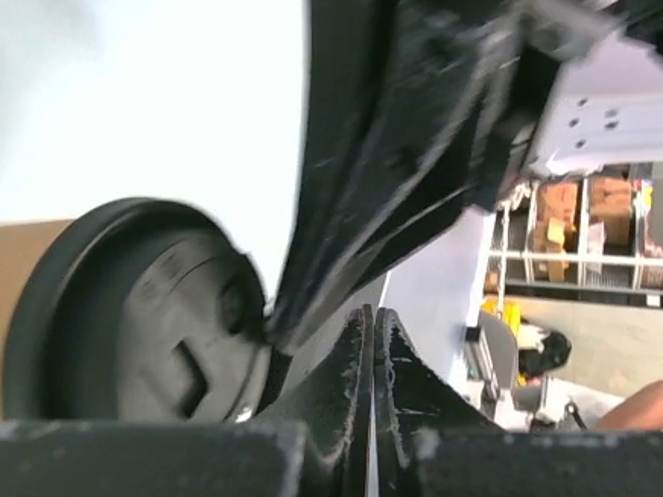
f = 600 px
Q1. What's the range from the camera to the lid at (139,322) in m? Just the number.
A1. 0.152

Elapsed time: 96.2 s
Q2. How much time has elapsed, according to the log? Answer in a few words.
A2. 96.2 seconds

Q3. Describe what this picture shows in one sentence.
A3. A black gripper is close to a cup with a black lid on a white surface, with shelves of brown boxes in the background.

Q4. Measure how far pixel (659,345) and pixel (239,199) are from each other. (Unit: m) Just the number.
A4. 4.882

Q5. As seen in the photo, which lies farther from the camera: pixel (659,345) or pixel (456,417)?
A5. pixel (659,345)

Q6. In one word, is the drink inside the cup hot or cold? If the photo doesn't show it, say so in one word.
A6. Unknown

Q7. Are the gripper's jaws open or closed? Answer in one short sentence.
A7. The gripper's jaws look closed, with the tips close together.

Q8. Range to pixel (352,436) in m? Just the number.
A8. 0.073

